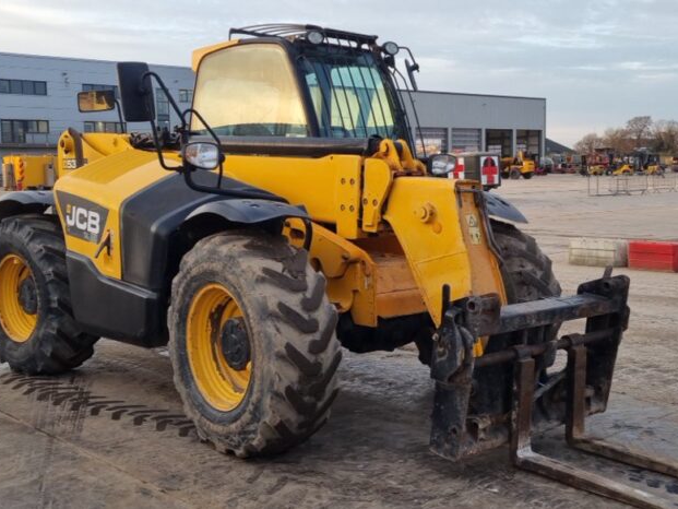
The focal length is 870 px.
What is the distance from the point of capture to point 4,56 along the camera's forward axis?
200 ft

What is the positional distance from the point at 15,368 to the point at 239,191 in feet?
9.67

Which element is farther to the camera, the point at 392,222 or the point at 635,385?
the point at 635,385

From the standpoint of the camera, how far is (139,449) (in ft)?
17.1

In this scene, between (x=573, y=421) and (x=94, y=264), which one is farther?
(x=94, y=264)

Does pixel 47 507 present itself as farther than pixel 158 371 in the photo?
No

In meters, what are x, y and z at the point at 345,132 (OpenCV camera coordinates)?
(0.04, -0.80, 5.74)

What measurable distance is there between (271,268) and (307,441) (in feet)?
4.06

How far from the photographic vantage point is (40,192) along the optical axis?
7211 mm

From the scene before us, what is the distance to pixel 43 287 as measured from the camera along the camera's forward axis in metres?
6.61

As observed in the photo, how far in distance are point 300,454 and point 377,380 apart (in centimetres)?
185

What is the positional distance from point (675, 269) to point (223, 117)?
8670 mm

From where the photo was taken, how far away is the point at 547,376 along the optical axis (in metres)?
5.27

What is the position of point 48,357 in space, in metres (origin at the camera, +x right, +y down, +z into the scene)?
(-2.23, 0.79, 6.74)

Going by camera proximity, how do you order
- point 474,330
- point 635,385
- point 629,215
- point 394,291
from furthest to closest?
1. point 629,215
2. point 635,385
3. point 394,291
4. point 474,330

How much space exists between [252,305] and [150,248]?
1.15m

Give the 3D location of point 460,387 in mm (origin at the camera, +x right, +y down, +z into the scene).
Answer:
(603, 660, 4299)

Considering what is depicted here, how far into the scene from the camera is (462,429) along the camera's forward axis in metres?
4.33

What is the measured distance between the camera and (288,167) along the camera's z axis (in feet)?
18.3

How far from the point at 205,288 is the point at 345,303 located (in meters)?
0.87

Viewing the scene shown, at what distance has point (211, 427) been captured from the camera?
4983 millimetres

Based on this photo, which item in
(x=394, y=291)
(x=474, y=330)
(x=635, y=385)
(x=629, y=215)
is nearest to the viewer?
(x=474, y=330)

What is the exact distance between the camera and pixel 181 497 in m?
4.45
